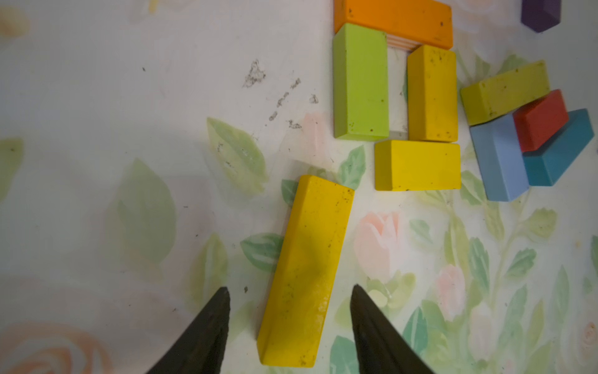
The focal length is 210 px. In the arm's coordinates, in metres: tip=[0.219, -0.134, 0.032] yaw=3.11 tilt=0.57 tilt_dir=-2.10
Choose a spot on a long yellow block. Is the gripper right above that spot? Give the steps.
Long yellow block: pixel (305, 268)
Spot straight below the gripper: (285, 286)
Offset right in the picture ~ 0.012 m
Offset up in the picture ~ 0.007 m
Picture right, in the arm's axes = (cos(yaw), sin(yaw)) = (cos(3.11), sin(3.11)) = (-1.000, 0.032)
Picture up, in the arm's axes = (-sin(yaw), cos(yaw)) = (-0.032, -1.000)
Move = offset right * picture right + offset up * picture up = 0.012 * (-1.000, 0.032) + 0.007 * (-0.032, -1.000) = (-0.012, -0.007) m
Target = tip + move = (0.219, -0.134) + (-0.012, -0.007) = (0.207, -0.141) m
Length of the move = sqrt((-0.012)**2 + (-0.007)**2) = 0.014 m
Lined up (within 0.02 m)? 0.014 < 0.02, so yes
